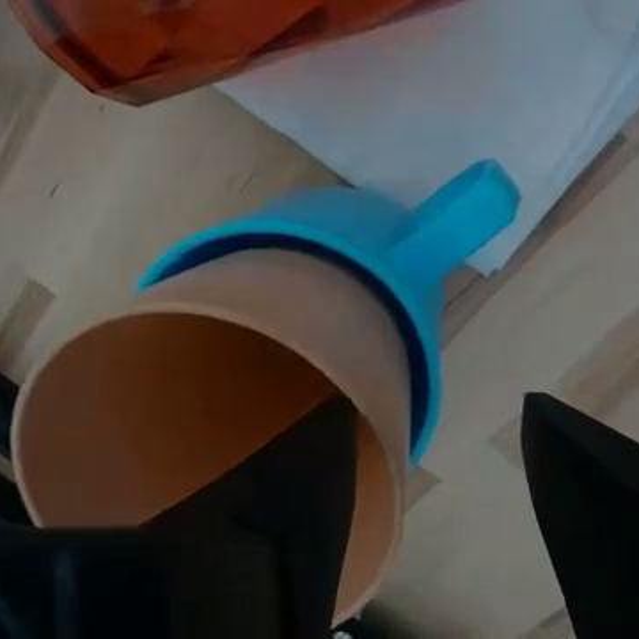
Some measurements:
Relative to the red-orange tumbler located at 142,50, is the gripper positioned on the left or the right in this image?
Answer: Right
In the image, to move the red-orange tumbler located at 142,50 to the bright blue mug located at 400,247, is the direction down or up?
Answer: Down
Moving the bright blue mug located at 400,247 horizontally to reach the red-orange tumbler located at 142,50: right or left?
Answer: Left
